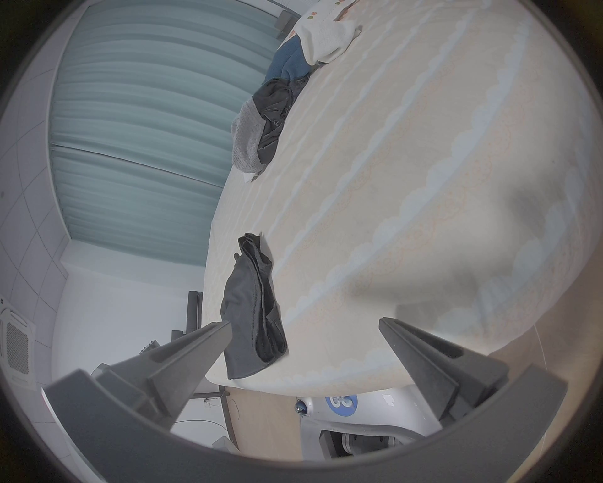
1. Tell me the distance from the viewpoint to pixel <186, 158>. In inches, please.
50.8 in.
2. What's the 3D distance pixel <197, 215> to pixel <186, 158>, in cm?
73.1 cm.
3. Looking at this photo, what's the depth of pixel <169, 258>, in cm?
215.8 cm.
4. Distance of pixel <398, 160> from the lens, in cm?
11.3 cm.
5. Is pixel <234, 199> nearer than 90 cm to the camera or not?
Yes.
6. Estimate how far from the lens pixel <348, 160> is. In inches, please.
6.3 in.
